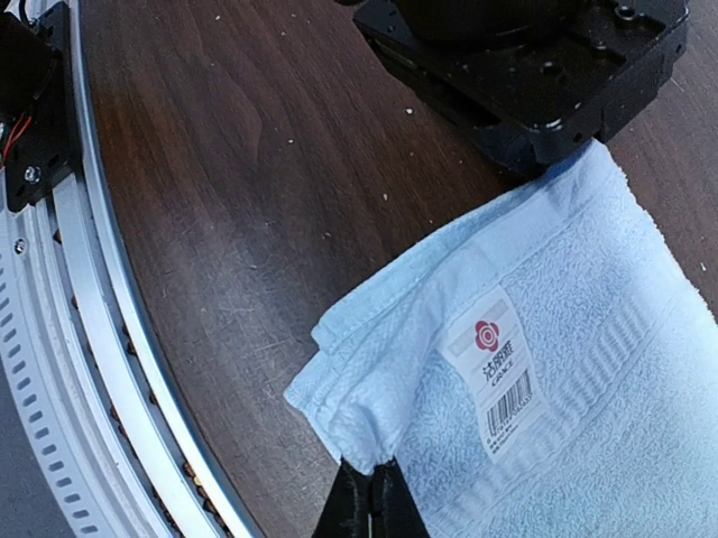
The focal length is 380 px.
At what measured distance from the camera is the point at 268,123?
0.602 ft

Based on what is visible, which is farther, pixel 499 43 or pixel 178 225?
pixel 178 225

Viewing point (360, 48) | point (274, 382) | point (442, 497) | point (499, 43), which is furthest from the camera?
point (360, 48)

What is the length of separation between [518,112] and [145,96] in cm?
21.7

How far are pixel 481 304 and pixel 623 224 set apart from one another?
0.087 metres

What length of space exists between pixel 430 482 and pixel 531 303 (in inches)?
3.14

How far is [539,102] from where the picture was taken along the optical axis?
0.242 feet

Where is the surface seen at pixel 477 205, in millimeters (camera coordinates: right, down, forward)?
(53, -29, 173)

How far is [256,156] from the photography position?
18.1cm

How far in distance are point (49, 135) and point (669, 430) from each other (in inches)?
15.46

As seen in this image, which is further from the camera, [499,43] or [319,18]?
[319,18]

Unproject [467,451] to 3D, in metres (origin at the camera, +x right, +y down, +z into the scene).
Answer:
(0.038, 0.068, 0.126)

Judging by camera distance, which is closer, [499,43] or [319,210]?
[499,43]

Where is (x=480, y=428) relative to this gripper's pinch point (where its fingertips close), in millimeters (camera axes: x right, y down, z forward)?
(41, 5, 36)

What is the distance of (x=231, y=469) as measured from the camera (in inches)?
6.30

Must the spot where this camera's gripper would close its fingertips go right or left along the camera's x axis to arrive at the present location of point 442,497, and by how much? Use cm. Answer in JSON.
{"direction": "right", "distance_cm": 2.8}

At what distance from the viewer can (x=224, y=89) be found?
188 millimetres

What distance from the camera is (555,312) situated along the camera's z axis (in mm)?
142

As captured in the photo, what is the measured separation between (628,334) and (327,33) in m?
0.223

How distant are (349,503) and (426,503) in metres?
0.072

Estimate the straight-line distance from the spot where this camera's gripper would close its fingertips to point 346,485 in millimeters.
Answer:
20

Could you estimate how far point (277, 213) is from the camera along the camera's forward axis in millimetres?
176

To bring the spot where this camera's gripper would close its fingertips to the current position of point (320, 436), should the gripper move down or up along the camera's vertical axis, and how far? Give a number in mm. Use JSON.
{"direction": "down", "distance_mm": 22}

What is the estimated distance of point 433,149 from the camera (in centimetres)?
17.8

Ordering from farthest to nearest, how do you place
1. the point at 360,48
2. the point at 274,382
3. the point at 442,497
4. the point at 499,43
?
the point at 360,48
the point at 274,382
the point at 442,497
the point at 499,43

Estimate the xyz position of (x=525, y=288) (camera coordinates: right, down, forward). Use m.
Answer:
(0.064, 0.009, 0.143)

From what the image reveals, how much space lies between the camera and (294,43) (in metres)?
0.191
